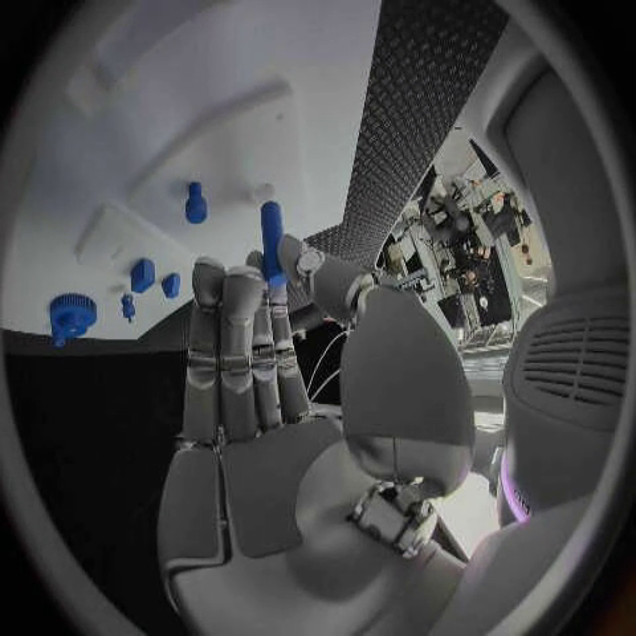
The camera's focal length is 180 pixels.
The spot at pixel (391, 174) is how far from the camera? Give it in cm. ~16.8cm
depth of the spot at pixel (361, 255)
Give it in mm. ~388mm
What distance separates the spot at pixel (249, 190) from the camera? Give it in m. ~0.114m
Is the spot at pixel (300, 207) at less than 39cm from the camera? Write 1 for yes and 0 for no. 1
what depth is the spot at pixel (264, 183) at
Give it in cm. ~11.5cm
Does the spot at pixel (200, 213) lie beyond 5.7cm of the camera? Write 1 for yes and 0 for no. 1
